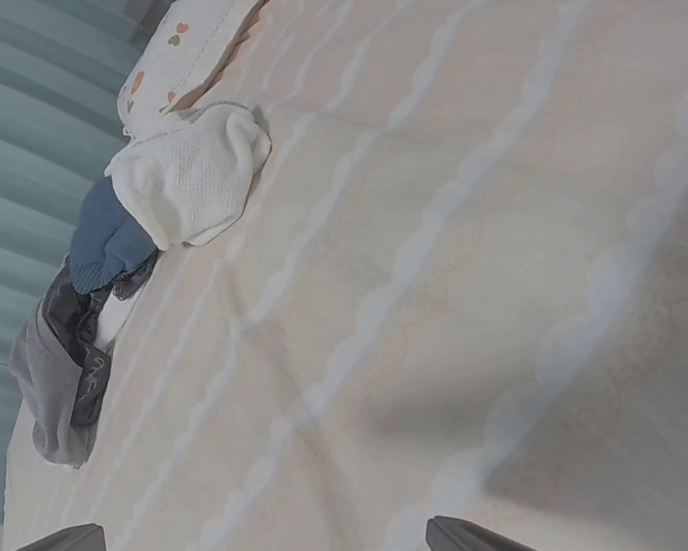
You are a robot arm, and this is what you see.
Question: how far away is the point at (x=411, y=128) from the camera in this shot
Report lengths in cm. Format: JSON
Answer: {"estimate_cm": 20.4}

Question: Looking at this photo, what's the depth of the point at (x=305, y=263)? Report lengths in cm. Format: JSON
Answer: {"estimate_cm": 21.2}

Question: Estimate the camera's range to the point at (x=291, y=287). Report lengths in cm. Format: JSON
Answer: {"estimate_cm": 21.1}

